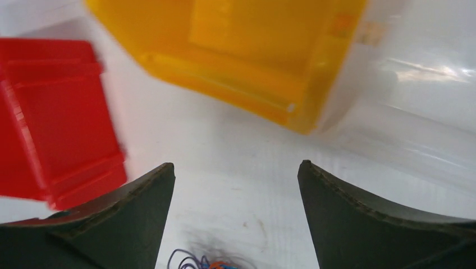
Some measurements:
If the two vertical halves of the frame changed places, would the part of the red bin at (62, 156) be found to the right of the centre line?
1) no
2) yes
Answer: 2)
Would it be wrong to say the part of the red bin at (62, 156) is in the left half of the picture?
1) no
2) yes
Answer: 1)
